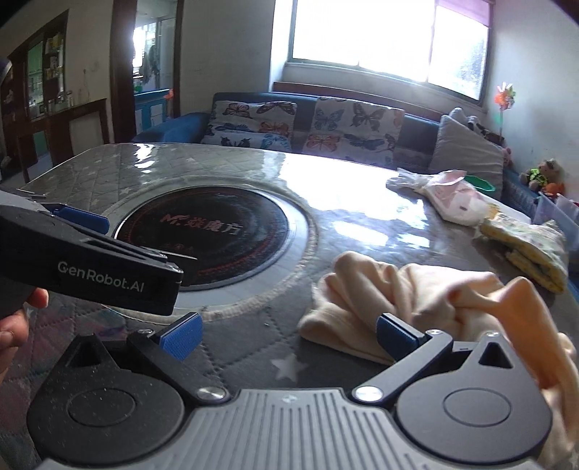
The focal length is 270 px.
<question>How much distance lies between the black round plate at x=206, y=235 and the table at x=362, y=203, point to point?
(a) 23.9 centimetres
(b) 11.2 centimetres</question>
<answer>a</answer>
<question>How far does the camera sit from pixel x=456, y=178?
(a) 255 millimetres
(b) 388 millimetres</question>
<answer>b</answer>
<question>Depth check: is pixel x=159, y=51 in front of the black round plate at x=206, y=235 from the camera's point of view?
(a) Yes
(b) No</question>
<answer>b</answer>
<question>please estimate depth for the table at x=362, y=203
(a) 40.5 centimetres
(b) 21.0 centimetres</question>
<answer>a</answer>
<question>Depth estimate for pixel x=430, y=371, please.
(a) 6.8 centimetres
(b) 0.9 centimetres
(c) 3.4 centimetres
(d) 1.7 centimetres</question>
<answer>a</answer>
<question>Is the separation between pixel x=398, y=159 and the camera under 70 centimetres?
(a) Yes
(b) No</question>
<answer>b</answer>
